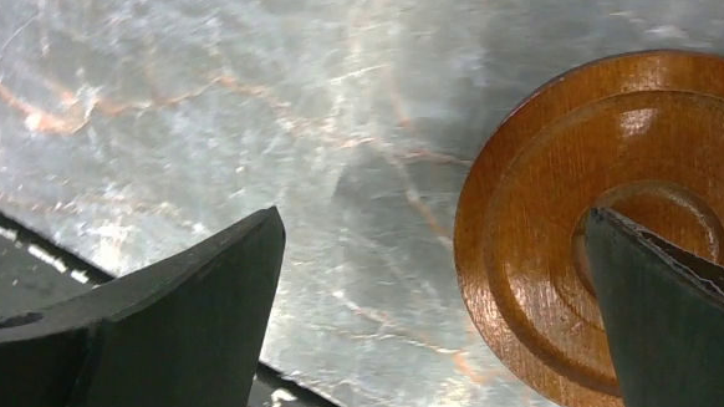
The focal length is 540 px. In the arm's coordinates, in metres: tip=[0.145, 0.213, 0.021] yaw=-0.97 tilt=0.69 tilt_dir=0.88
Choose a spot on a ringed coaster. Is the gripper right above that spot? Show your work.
Ringed coaster: at (669, 137)
Going straight down, the gripper lands at: (444, 201)
Error right in the picture ~ 0.061 m
Error up in the picture ~ 0.024 m
Picture right, in the arm's axes = (cos(yaw), sin(yaw)) = (cos(-0.97), sin(-0.97)) = (0.565, -0.825)
Picture up, in the arm's axes = (-sin(yaw), cos(yaw)) = (0.825, 0.565)
Move = error right * picture right + error up * picture up = 0.061 * (0.565, -0.825) + 0.024 * (0.825, 0.565) = (0.054, -0.037) m
Goal = tip + move = (0.145, 0.213) + (0.054, -0.037) = (0.199, 0.176) m
Distance to move = sqrt(0.054**2 + (-0.037)**2) = 0.065 m
Lined up (within 0.02 m)? 0.065 >= 0.02, so no
